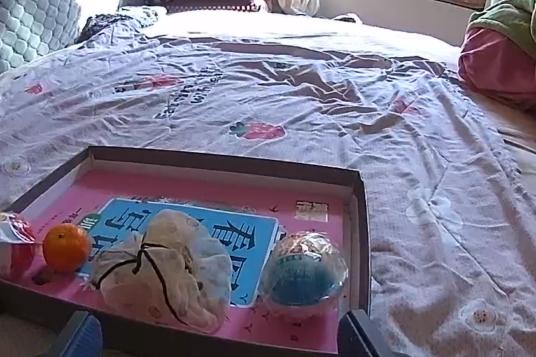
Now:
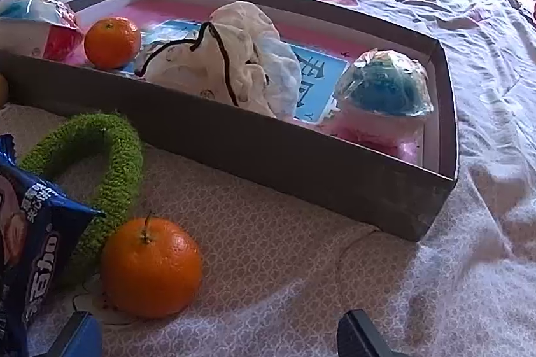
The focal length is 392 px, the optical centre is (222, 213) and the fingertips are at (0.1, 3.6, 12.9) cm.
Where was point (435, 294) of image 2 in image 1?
out of view
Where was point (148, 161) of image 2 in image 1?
out of view
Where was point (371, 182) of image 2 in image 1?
out of view
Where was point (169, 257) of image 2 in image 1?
out of view
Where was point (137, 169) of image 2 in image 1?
out of view
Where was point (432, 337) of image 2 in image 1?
out of view
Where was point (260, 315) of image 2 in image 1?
out of view
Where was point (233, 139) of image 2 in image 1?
[181, 348]
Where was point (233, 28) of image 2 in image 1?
[165, 249]
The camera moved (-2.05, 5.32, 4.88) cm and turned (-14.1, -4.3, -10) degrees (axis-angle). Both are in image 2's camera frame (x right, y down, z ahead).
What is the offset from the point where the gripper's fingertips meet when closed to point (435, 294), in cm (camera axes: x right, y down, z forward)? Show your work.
Match in image 1: out of view, so can't triangulate
Depth ≈ 14.4 cm
Right of the camera ≈ 8.9 cm
Down from the camera ≈ 3.4 cm
Offset = (right, down, depth) - fingertips = (8.9, 3.4, 14.4) - (0.1, 3.6, 12.9) = (8.8, -0.2, 1.5) cm
Between the fingers? no
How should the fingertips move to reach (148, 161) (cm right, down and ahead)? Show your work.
Match in image 1: out of view, so can't triangulate
Depth ≈ 19.1 cm
Right of the camera = (x - centre x) × depth / focal length = (148 - 222) × 19.1 / 392 = -3.6 cm
Down from the camera = (y - centre y) × depth / focal length = (161 - 213) × 19.1 / 392 = -2.5 cm
Offset = (right, down, depth) - fingertips = (-3.6, -2.5, 19.1) - (0.1, 3.6, 12.9) = (-3.7, -6.1, 6.2) cm
Between the fingers? no
